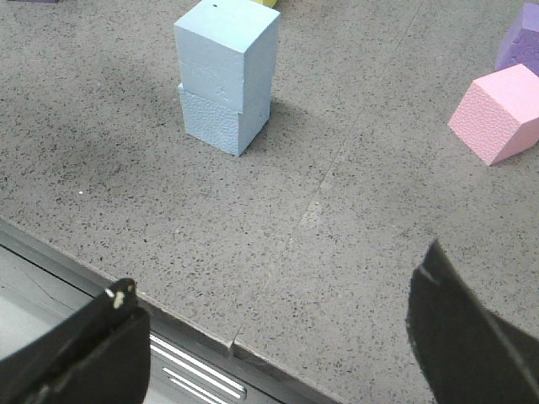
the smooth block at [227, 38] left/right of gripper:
left
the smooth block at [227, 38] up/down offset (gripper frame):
6.9 centimetres up
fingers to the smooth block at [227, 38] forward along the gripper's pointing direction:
22.1 centimetres
